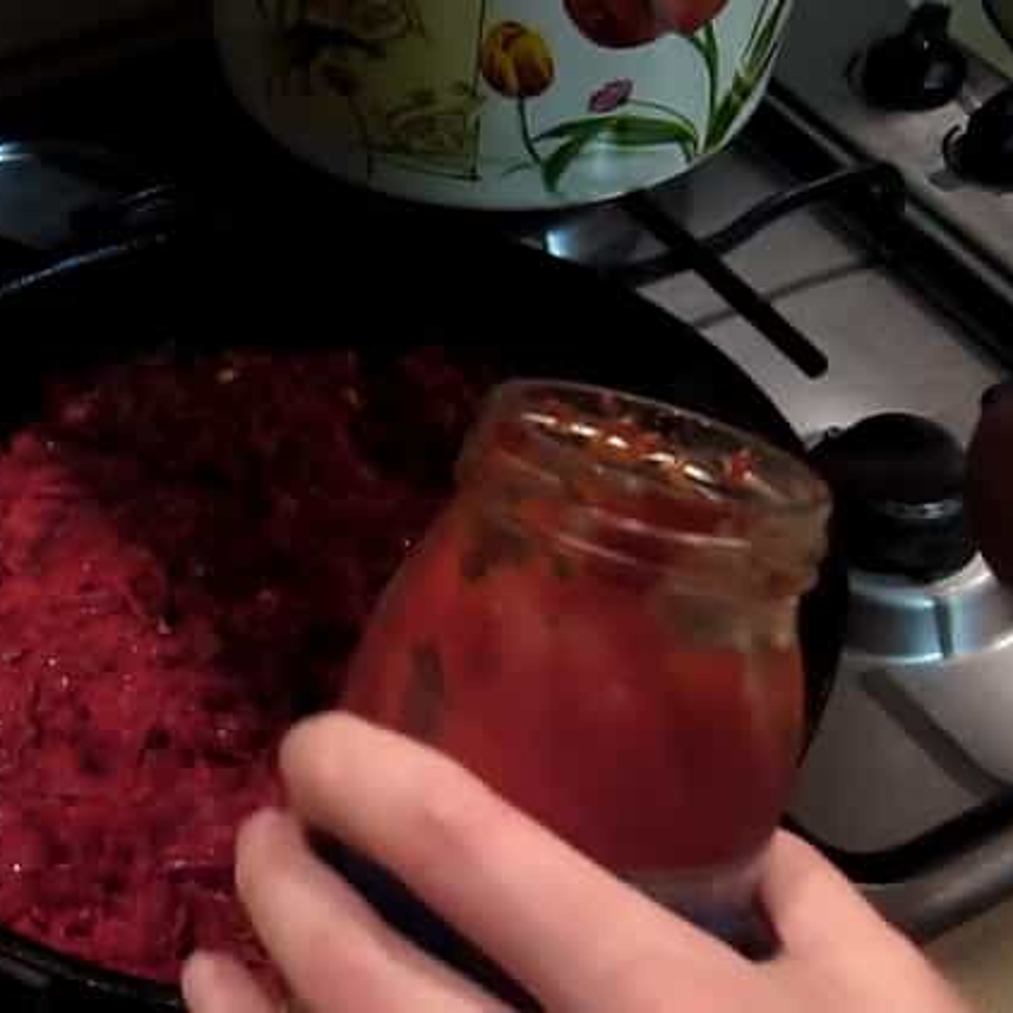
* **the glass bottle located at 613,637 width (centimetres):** 8.6
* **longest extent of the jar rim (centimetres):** 6.3
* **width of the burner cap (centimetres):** 4.9
